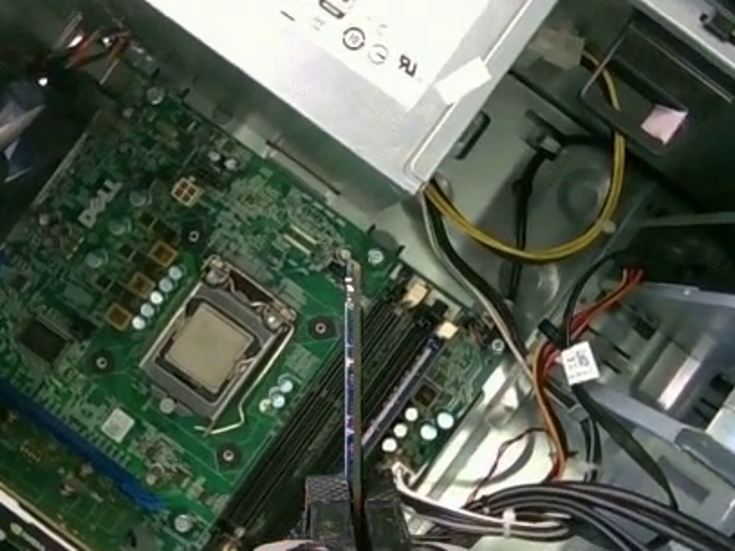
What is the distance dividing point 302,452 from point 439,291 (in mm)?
100

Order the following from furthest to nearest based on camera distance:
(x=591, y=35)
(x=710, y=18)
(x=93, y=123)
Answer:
(x=93, y=123)
(x=591, y=35)
(x=710, y=18)

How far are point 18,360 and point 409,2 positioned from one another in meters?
0.251

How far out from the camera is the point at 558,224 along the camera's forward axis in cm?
36.3

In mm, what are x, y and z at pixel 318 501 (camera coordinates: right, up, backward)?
(-10, -44, -144)

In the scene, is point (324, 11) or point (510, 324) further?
point (510, 324)

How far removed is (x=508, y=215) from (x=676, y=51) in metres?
0.158

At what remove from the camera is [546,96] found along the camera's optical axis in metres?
0.357

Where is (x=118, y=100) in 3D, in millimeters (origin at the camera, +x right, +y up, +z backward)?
(-118, 83, -326)

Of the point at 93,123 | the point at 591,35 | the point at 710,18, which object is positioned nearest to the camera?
the point at 710,18

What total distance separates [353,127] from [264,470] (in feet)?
0.647

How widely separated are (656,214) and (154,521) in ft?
0.930

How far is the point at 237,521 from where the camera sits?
0.340 meters

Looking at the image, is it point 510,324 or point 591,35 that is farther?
point 510,324

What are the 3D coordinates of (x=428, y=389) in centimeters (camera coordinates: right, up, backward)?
(2.8, -5.3, -34.4)

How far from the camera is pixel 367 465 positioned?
0.342 m

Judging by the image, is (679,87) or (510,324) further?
(510,324)

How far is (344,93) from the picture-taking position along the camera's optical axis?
0.658 feet

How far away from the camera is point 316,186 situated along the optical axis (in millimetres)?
346

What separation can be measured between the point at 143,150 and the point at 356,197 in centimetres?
10.5

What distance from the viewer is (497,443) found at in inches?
14.39

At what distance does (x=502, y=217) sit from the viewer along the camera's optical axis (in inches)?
14.19

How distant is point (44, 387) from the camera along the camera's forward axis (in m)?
0.334
